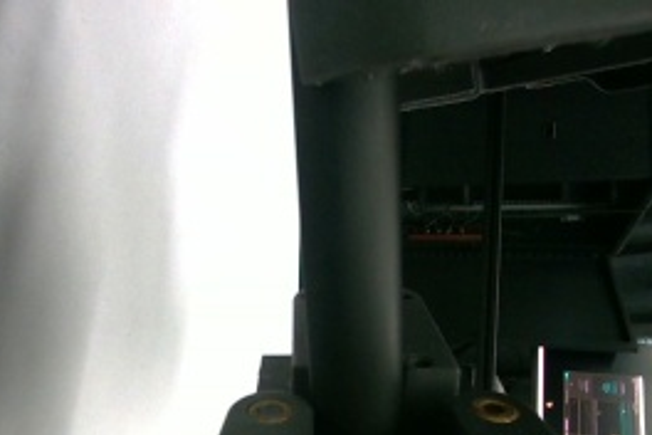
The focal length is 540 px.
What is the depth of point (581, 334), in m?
1.74
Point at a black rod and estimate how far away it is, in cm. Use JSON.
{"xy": [346, 109], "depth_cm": 5.9}
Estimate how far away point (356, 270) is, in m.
0.07
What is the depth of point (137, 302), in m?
0.16
